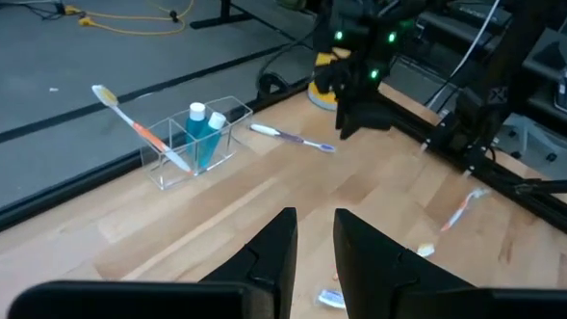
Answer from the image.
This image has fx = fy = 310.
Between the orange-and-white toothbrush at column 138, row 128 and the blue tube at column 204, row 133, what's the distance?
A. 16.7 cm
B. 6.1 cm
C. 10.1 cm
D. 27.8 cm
C
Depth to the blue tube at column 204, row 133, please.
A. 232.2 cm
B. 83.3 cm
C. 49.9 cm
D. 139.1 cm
C
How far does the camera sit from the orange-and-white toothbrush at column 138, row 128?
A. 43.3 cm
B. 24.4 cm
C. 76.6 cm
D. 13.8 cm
A
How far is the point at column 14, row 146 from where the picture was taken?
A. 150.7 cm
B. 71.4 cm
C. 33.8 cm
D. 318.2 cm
A
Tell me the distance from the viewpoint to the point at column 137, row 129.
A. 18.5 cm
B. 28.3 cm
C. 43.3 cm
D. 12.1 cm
C
